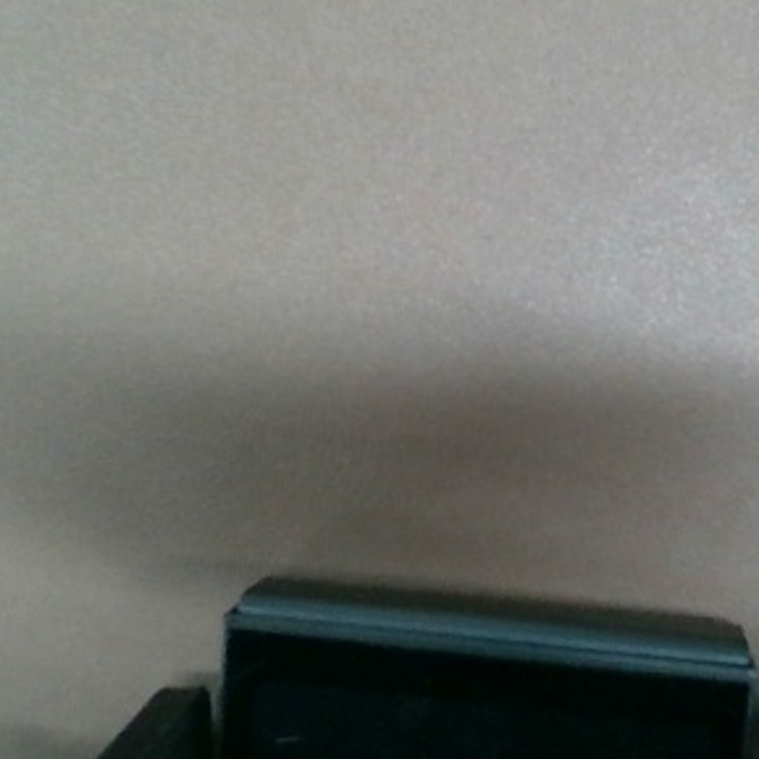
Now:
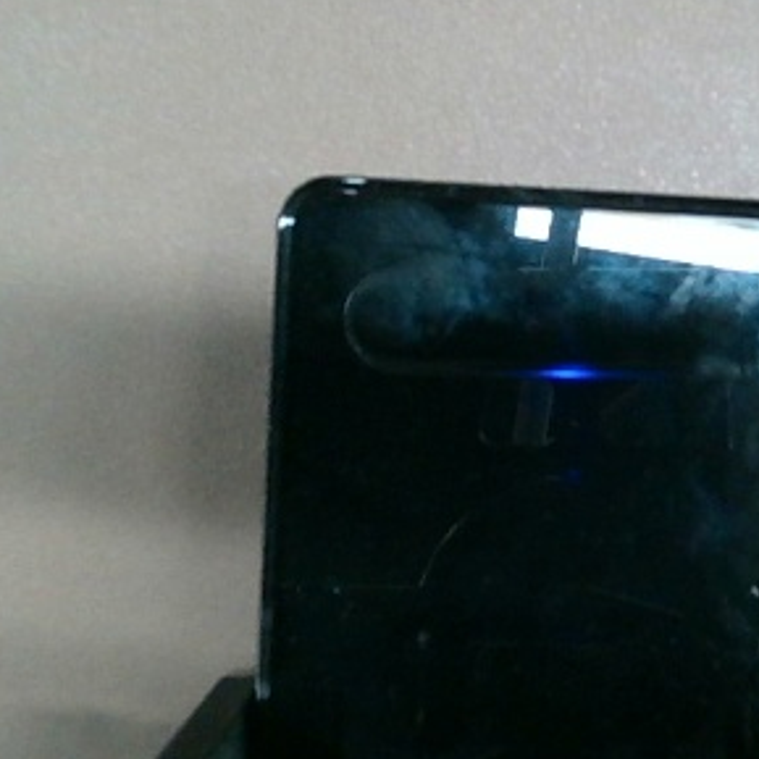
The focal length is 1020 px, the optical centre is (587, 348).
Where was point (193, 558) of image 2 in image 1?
[42, 619]
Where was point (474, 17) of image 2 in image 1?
[367, 127]
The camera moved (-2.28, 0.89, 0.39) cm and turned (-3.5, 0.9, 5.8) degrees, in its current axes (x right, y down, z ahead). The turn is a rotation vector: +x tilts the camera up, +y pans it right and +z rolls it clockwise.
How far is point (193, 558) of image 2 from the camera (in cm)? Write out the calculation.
In image 1: (42, 619)
Lens distortion: small
Corrected for the turn = (42, 619) rotated by (3.5, -0.9, -5.8) degrees = (57, 609)
Shift in x = 57 - 193 = -136 px
Pixels from centre = 57 - 587 = -530 px
Depth = (focal length · move right - pixels from centre · move ahead) / shift = (1020 · (-2.28) - (-530) · 0.39) / (-136) = (-2325.6 - (-206.7)) / (-136) = -2118.9 / (-136) = 15.6 cm
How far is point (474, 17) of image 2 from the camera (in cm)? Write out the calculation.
In image 1: (367, 127)
Lens distortion: small
Corrected for the turn = (367, 127) rotated by (3.5, -0.9, -5.8) degrees = (322, 85)
Shift in x = 322 - 474 = -152 px
Pixels from centre = 322 - 587 = -265 px
Depth = (focal length · move right - pixels from centre · move ahead) / shift = (1020 · (-2.28) - (-265) · 0.39) / (-152) = (-2325.6 - (-103.35)) / (-152) = -2222.25 / (-152) = 14.6 cm
